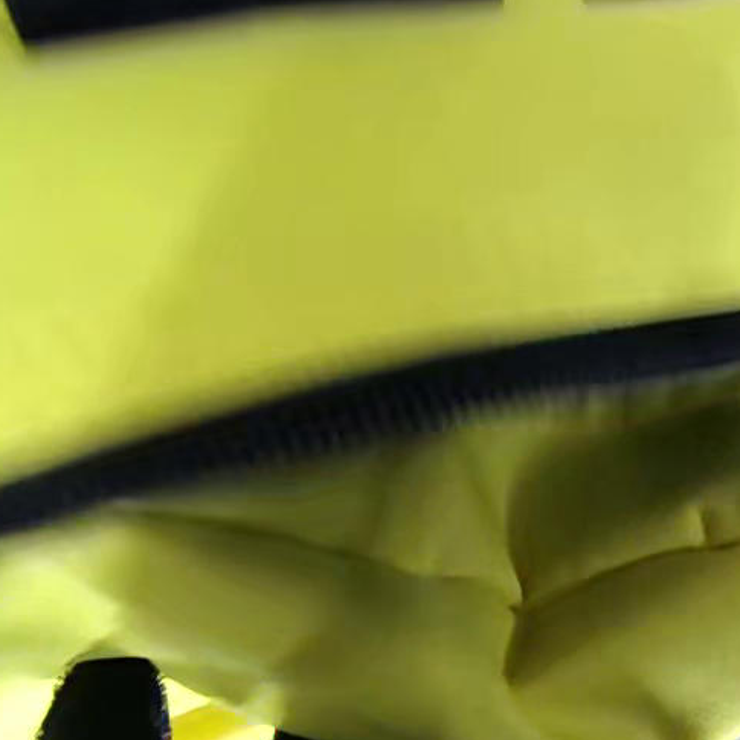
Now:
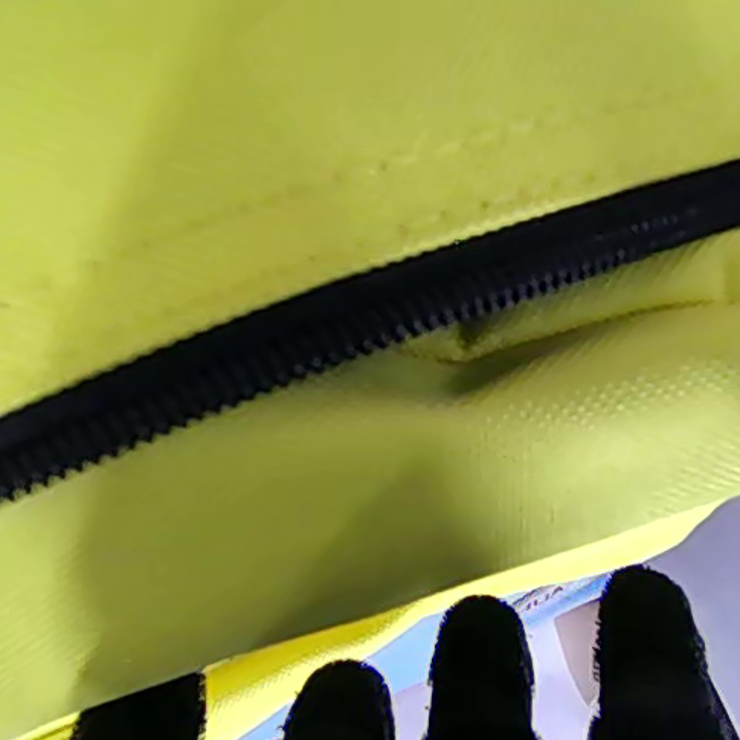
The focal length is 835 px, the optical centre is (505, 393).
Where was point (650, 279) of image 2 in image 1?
[703, 390]
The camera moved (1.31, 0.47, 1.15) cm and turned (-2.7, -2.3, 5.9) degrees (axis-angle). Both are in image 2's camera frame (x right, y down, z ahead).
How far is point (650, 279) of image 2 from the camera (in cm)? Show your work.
In image 1: (703, 390)
Lens distortion: small
Without the rotation = (703, 390) rotated by (2.7, 2.3, -5.9) degrees = (736, 328)
Shift in x = 736 - 650 = 86 px
Pixels from centre = 736 - 505 = 231 px
Depth = (focal length × move right - pixels from centre × move ahead) / shift = (835 × 1.31 - 231 × 1.15) / 86 = (1093.85 - 265.65) / 86 = 828.2 / 86 = 9.6 cm
